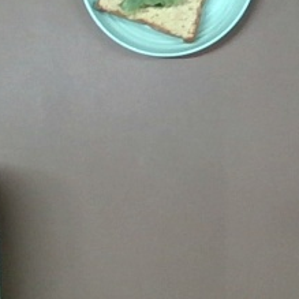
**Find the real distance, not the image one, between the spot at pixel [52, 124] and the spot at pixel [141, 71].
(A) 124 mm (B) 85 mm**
(A)

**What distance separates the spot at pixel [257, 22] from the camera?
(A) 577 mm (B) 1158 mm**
(A)

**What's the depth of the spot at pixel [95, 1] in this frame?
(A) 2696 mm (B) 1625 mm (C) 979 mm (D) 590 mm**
(D)

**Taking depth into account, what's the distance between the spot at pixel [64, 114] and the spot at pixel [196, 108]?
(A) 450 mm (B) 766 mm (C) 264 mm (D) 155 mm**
(D)

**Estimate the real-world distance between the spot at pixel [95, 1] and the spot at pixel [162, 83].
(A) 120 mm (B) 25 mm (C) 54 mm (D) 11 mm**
(A)

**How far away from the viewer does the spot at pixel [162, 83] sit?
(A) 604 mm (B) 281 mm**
(A)

